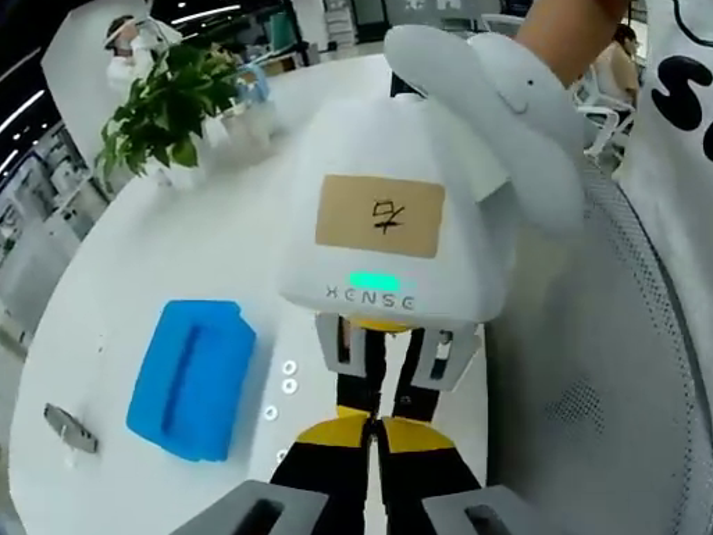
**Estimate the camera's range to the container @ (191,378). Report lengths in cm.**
About 29.5 cm

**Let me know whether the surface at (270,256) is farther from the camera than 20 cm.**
Yes

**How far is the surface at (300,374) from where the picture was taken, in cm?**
About 27.9 cm

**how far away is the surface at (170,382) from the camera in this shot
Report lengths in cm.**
About 28.6 cm

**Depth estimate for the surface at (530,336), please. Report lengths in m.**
About 0.232 m

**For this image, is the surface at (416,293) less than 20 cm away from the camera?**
Yes

